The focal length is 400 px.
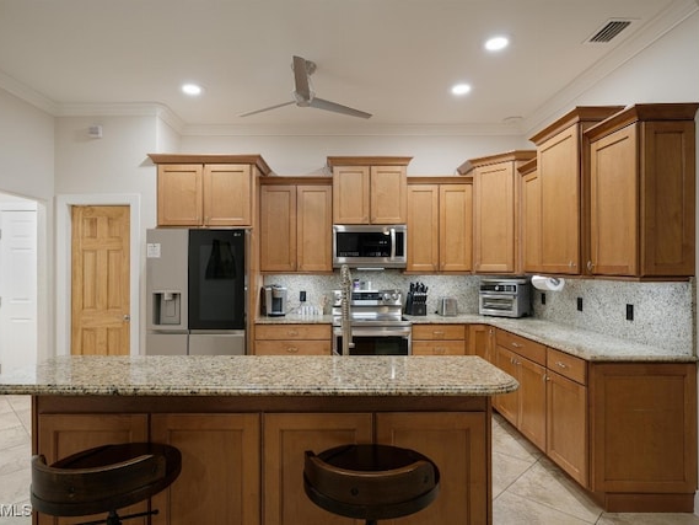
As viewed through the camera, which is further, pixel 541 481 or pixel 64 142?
pixel 64 142

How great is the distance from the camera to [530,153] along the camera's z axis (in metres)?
3.85

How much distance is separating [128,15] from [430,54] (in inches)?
82.3

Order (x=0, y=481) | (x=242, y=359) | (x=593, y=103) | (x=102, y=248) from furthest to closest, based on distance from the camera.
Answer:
(x=102, y=248) > (x=593, y=103) > (x=0, y=481) > (x=242, y=359)

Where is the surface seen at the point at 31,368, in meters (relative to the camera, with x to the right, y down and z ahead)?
(-1.46, 0.48, 1.79)

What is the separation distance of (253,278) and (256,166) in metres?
1.13

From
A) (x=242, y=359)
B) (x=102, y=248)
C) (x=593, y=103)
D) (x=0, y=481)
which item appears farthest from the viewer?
(x=102, y=248)

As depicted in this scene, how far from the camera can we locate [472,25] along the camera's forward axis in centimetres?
268

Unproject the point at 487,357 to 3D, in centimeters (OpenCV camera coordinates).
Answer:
(130, 90, 382)

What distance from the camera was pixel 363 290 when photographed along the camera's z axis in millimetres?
4302

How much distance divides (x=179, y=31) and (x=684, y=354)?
12.4ft

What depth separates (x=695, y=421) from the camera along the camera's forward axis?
7.69 ft

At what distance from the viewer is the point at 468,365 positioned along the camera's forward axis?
1.88 meters

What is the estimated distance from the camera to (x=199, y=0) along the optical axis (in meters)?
2.39

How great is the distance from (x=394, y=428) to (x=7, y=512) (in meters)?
2.47

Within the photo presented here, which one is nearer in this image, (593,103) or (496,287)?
(593,103)

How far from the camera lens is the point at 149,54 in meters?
2.97

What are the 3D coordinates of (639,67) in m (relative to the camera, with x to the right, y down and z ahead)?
(2.03, -1.37, 2.86)

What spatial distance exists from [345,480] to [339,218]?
124 inches

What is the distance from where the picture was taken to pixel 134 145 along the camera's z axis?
3905 millimetres

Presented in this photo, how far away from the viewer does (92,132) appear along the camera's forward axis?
12.7ft

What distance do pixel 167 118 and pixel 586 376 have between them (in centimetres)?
428
